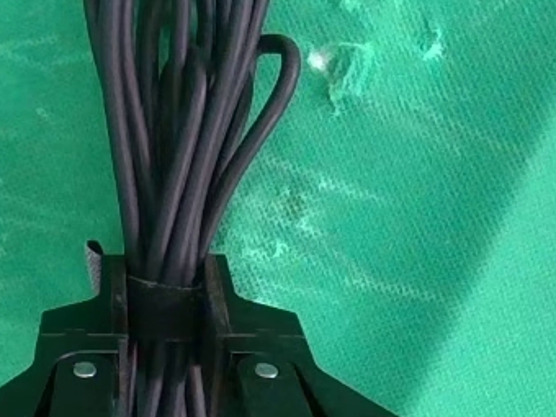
Pixel (501, 404) is less than 9 centimeters from camera, true? Reply YES or NO. Answer: NO
Measured from the camera, is pixel (493, 334) farther than pixel (5, 280)? Reply YES or NO. Answer: YES
pixel (318, 311) or pixel (193, 237) nearer to camera
Reply in plain English. Answer: Pixel (193, 237) is in front.
Depth of pixel (35, 277) from the viewer? (in cm) Reply in plain English. Answer: About 16.6 centimeters.
How far from the camera would you say pixel (4, 35) is? (in cm) Reply in plain English. Answer: It's about 15.7 centimeters away.
Let me check the distance from pixel (493, 334) to pixel (501, 404). (in cm) Reply in plain English. Answer: I'd say 1.9 centimeters.
distance from pixel (4, 35) to pixel (5, 280)? (in cm) Reply in plain English. Answer: roughly 5.8 centimeters
